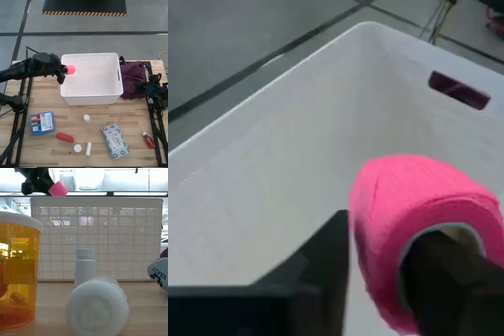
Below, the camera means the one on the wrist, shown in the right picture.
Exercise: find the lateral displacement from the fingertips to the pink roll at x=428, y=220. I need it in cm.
1.2 cm to the right

